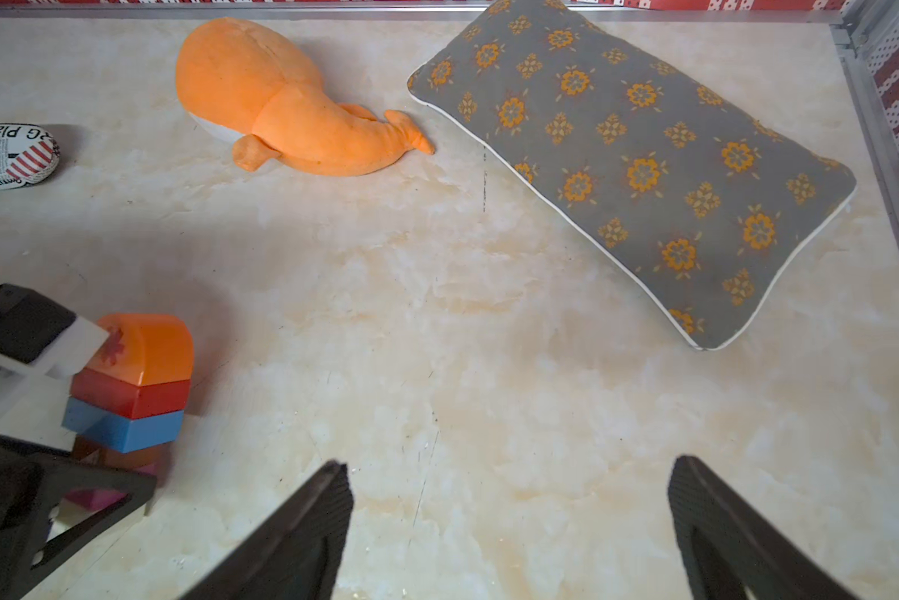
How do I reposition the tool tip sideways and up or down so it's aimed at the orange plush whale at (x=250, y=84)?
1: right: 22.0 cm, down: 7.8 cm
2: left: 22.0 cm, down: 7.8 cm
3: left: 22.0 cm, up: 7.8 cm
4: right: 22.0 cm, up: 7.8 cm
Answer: 3
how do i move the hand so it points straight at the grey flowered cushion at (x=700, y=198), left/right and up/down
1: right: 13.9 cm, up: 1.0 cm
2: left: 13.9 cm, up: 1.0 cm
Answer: 1
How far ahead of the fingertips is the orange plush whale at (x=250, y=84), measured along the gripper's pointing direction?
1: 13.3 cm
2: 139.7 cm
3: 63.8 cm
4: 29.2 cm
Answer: 4
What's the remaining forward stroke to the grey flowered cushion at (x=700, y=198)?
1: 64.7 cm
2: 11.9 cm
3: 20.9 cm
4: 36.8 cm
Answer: 3
